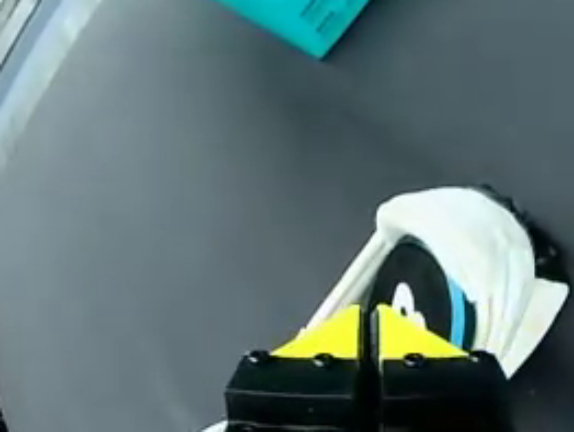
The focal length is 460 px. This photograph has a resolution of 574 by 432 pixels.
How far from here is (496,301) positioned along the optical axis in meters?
0.145

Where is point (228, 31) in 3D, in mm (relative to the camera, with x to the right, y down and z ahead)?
(-61, -174, 418)

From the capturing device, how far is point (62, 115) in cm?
60.2

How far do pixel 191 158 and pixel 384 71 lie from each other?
0.189m

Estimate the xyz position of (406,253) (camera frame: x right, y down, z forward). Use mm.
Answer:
(45, 15, 171)

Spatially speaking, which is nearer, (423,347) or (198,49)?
(423,347)

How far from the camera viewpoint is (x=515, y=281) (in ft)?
0.489

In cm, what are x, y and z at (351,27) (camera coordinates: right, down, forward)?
(4.8, -14.5, 33.2)

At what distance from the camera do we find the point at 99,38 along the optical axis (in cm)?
59.5

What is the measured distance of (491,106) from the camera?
25.6 cm

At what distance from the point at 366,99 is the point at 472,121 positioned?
7.9cm

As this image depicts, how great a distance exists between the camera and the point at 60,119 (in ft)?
1.976

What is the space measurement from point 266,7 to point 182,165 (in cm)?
17.3

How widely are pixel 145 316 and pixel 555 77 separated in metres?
0.372

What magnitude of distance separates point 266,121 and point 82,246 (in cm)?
27.4

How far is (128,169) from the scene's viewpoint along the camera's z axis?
46.0cm

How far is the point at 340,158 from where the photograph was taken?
0.312 meters

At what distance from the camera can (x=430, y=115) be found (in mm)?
280

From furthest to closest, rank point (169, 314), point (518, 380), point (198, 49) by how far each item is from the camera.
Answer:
point (198, 49) > point (169, 314) > point (518, 380)

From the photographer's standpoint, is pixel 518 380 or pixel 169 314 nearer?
pixel 518 380

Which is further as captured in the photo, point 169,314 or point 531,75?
point 169,314

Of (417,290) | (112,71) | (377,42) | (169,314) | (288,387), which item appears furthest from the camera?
(112,71)

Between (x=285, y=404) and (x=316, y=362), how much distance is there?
14 mm
